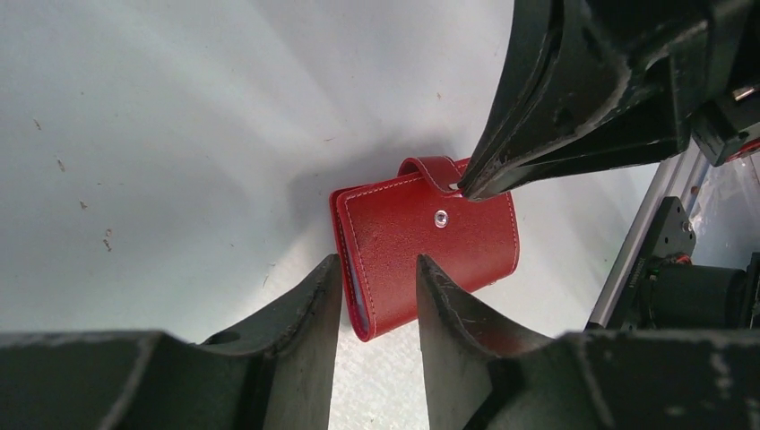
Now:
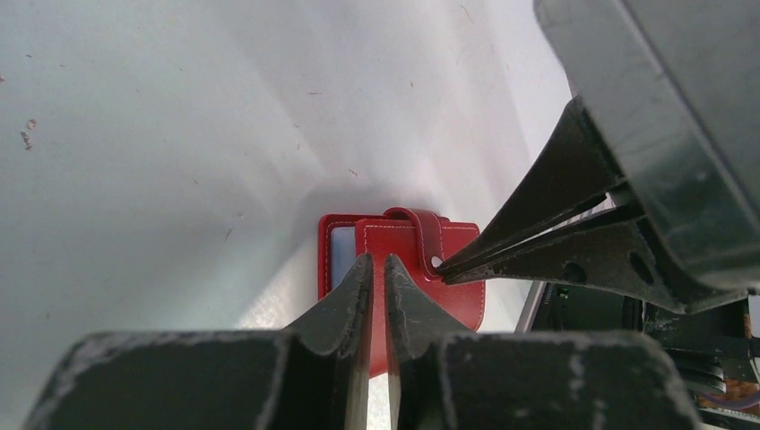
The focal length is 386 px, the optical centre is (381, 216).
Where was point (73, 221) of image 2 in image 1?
[146, 296]
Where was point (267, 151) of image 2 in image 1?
[290, 206]
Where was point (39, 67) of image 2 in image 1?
[106, 191]
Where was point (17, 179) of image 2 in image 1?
[105, 275]
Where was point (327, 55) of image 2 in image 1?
[340, 99]
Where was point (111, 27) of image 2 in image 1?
[148, 142]
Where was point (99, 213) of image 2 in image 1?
[162, 287]
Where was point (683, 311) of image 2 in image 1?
moved
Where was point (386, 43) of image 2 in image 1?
[405, 63]
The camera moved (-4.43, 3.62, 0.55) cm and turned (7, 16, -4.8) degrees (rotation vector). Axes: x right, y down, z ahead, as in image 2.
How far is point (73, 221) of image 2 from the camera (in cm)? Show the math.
Match in image 1: (146, 296)
Lens distortion: small
Corrected for the turn = (146, 296) rotated by (-7, -16, 4.8) degrees = (-63, 344)
Shift in x = -63 − 73 = -136 px
Pixels from centre = -63 − 381 = -444 px
Depth = (focal length × move right − pixels from centre × move ahead) / shift = (386 × (-4.43) − (-444) × 0.55) / (-136) = (-1709.98 − (-244.2)) / (-136) = -1465.78 / (-136) = 10.8 cm
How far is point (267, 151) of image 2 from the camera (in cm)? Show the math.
Match in image 1: (290, 206)
Lens distortion: small
Corrected for the turn = (290, 206) rotated by (-7, -16, 4.8) degrees = (163, 242)
Shift in x = 163 − 267 = -104 px
Pixels from centre = 163 − 381 = -218 px
Depth = (focal length × move right − pixels from centre × move ahead) / shift = (386 × (-4.43) − (-218) × 0.55) / (-104) = (-1709.98 − (-119.9)) / (-104) = -1590.08 / (-104) = 15.3 cm
